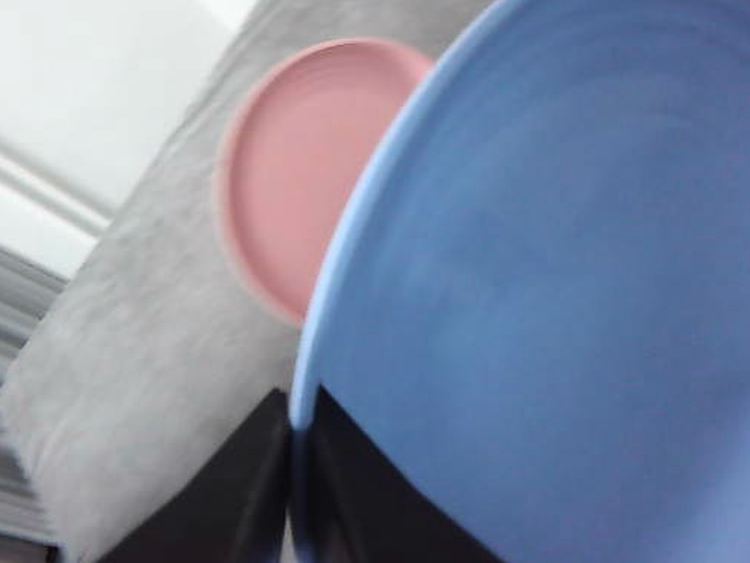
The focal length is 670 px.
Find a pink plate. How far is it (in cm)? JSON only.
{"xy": [305, 134], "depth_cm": 45.4}
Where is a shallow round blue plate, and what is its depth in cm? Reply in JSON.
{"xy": [534, 319], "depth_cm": 15.5}
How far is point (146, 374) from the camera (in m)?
0.69
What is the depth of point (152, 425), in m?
0.64
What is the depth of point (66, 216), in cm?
156.5
